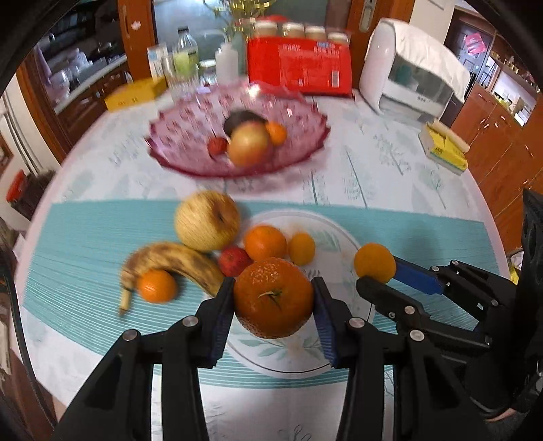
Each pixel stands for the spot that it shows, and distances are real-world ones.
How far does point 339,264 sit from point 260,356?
141 millimetres

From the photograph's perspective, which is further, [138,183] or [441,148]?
[441,148]

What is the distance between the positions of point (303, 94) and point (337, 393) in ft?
1.98

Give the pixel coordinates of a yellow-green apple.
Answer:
(207,224)

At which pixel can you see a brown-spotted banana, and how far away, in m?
[169,263], 0.203 m

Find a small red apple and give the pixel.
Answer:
(234, 261)

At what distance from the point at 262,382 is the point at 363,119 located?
556 mm

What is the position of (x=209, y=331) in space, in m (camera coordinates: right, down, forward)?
(-0.024, 0.041, 0.074)

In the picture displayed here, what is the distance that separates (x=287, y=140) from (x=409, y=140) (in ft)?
1.16

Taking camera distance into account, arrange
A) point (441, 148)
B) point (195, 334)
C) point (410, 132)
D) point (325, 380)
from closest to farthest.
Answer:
point (195, 334) → point (325, 380) → point (441, 148) → point (410, 132)

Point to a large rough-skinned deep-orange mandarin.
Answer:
(273, 298)

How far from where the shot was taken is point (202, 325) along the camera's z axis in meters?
0.08

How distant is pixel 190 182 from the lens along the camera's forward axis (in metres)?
0.29

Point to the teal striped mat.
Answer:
(85, 230)

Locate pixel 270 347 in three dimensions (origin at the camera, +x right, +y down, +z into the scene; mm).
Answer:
(1, 123, 193)

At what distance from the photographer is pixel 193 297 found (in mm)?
213

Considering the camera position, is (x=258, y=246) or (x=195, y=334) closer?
(x=195, y=334)

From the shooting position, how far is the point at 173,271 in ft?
0.68

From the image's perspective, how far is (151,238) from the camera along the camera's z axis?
0.24m

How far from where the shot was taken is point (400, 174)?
0.34 metres

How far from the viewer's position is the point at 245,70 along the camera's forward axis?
50.2 centimetres

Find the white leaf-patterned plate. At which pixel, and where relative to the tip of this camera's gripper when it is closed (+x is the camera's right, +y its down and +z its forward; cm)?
(334, 239), offset (8.3, -2.3, 13.0)

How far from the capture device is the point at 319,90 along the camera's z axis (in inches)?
17.07
